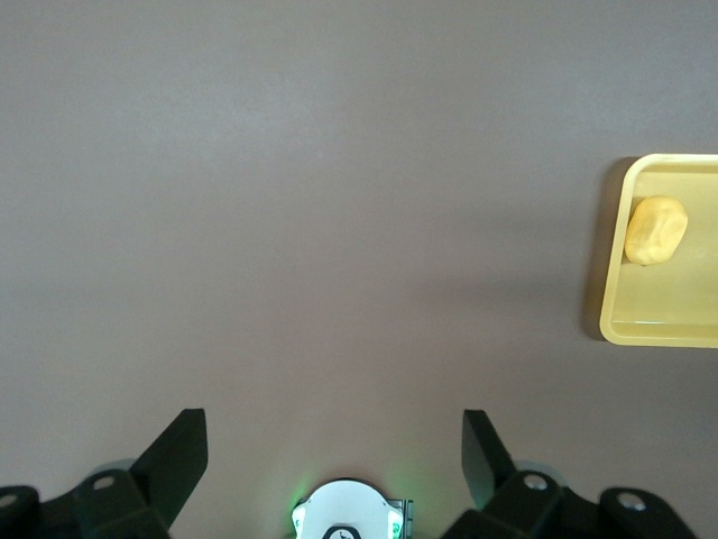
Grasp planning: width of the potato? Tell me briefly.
Maybe 2.4 in.
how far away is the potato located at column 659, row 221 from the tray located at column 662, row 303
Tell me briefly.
Around 5.3 in, point to point.
